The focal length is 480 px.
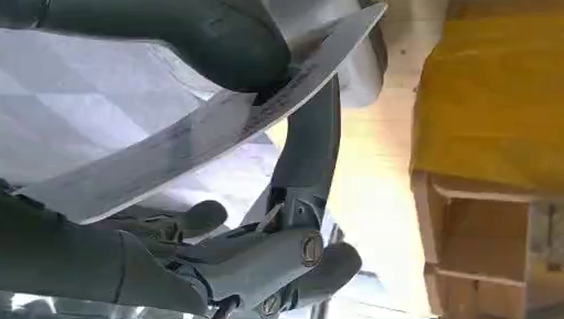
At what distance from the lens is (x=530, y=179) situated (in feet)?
0.380

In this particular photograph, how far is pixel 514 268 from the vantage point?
0.443ft

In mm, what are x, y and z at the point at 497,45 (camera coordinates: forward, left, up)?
(137, -63, 33)

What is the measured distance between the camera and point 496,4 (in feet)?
0.480

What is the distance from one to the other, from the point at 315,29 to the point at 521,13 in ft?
0.205

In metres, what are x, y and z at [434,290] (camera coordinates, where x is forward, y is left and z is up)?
(0.150, -0.047, -0.040)

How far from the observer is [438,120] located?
0.436 feet

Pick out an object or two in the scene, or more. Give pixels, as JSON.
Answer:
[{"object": "flat grey sensor", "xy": [213, 133]}]

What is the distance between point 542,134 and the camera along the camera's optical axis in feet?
0.392

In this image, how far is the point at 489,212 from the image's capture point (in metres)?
0.148

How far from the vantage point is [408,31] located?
174 millimetres

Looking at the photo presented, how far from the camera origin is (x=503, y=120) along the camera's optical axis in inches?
4.94
